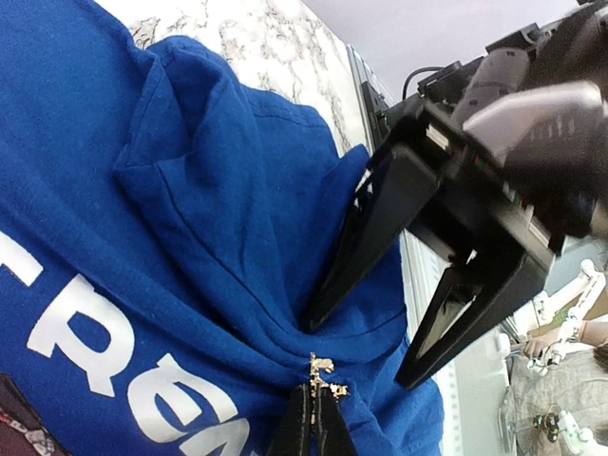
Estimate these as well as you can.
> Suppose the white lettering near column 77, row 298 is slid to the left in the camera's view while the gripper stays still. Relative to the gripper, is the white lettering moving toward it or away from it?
away from it
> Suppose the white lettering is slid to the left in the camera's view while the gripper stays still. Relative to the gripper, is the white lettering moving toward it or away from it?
away from it
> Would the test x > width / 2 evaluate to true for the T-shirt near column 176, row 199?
no
